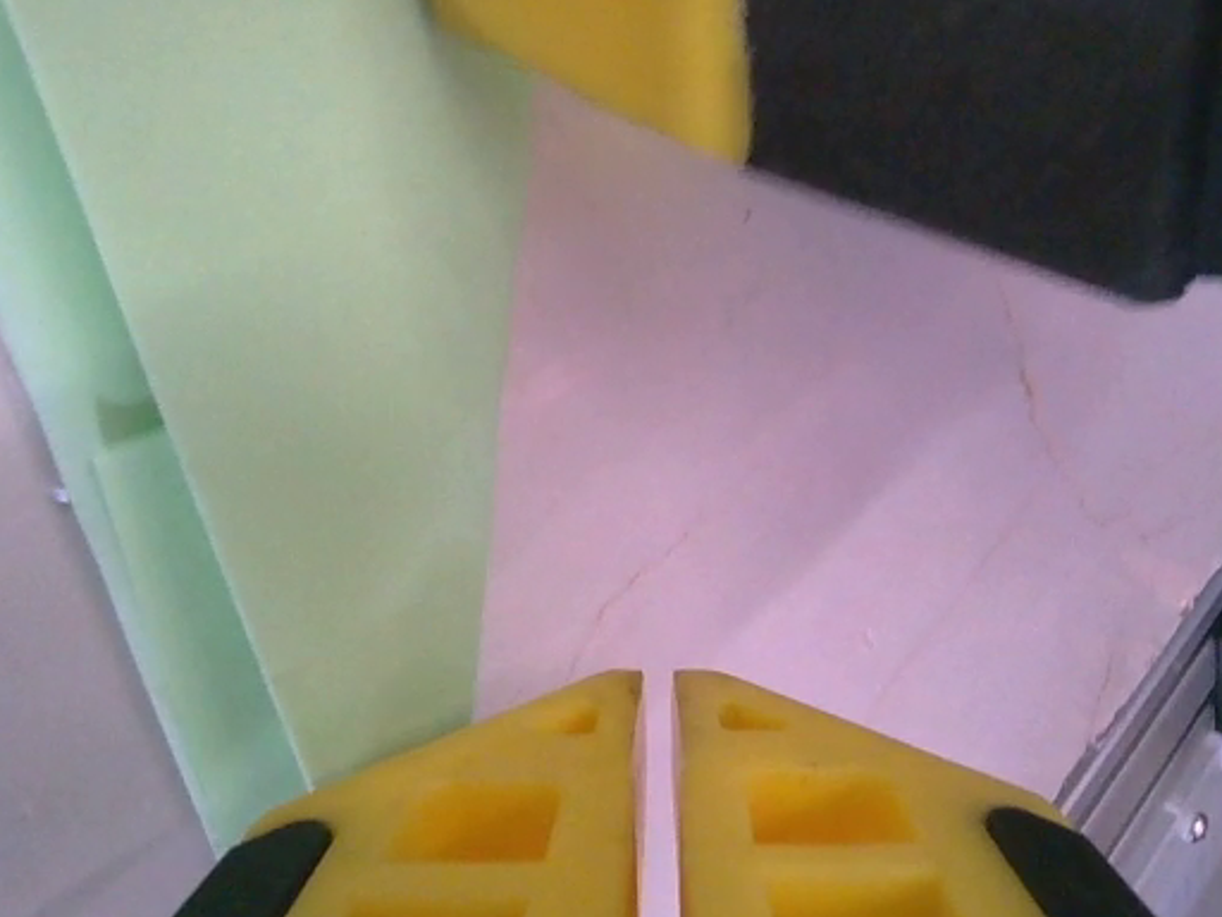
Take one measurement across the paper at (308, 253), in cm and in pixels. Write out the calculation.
Actual size ≈ 4.1 cm
Edge pixels: (130, 322), (522, 172)
Size in the image = √((522 − 130)² + (322 − 172)²) = 420 px
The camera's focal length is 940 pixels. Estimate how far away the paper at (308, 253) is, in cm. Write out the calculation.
Depth = focal length × actual size ÷ size in the image = 940 × 4.1 ÷ 420 = 9.2 cm
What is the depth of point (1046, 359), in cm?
18.6
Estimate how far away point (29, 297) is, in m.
0.074
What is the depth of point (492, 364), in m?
0.103
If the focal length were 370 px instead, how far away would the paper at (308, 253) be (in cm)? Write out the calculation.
Depth = focal length × actual size ÷ size in the image = 370 × 4.1 ÷ 420 = 3.6 cm
